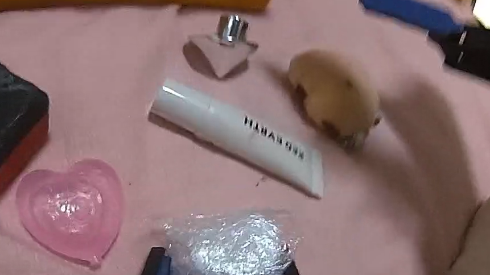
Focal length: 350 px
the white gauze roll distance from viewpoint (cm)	White gauze roll not visible.
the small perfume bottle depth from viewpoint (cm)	16.4
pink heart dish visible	Yes.
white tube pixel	237,134
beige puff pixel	334,95
